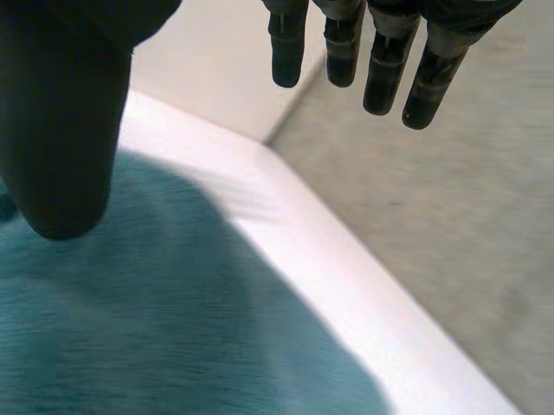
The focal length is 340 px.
is point column 374, row 323 closer than 14 in to the camera

No

Is point column 441, row 395 more than 8 in from where the picture was taken?

Yes

Can you tell how far point column 331, row 264 is from the camera (inches)? Reply in plain English.

Estimated at 20.5 in.

what depth is point column 292, row 268 at
Give it in inches. Reply in plain English.

The camera is 17.3 in from point column 292, row 268.

